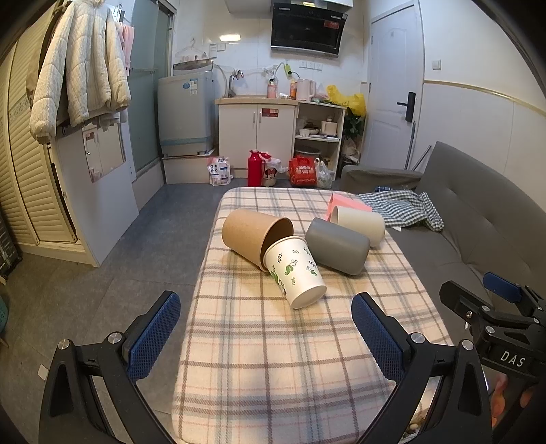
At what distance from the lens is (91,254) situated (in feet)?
2.916

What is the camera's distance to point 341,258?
30.0 centimetres

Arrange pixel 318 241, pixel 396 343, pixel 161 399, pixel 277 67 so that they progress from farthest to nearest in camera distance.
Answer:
1. pixel 277 67
2. pixel 161 399
3. pixel 318 241
4. pixel 396 343

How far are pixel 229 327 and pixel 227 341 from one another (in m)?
0.020

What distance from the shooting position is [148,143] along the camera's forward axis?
1.537 m

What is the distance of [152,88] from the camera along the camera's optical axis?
1350 mm

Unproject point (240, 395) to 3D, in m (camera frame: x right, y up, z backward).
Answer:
(-0.027, -0.173, -0.175)

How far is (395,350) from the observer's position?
60 millimetres

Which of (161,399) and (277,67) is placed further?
(277,67)

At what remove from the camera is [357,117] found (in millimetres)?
1763

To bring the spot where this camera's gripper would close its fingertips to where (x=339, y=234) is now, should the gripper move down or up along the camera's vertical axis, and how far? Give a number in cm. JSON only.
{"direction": "up", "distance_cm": 3.3}

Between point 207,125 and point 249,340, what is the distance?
1.889 m

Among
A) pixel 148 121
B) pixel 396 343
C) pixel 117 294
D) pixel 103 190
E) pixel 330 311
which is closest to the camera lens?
pixel 396 343

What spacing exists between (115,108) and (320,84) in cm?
196.3

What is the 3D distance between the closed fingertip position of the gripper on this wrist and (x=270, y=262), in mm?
148

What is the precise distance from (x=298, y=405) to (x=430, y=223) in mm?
1056

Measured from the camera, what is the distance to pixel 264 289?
0.302 meters

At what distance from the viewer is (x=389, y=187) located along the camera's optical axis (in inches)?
42.52

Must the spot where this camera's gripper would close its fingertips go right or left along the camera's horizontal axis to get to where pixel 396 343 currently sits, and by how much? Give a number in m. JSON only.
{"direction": "right", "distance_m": 0.051}

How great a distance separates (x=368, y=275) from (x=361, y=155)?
2.131 meters

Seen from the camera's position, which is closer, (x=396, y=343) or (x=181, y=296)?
(x=396, y=343)

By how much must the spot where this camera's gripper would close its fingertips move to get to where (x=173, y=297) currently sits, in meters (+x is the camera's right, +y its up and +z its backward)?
(-0.048, 0.001, 0.031)

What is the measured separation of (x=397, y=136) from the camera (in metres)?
1.333

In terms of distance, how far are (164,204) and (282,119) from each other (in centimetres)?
126.5

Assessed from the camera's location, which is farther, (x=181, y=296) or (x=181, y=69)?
(x=181, y=69)

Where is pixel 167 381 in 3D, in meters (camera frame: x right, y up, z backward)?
(-0.340, -0.511, -0.537)

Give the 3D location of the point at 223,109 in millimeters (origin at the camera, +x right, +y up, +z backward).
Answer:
(-381, 1114, -1627)
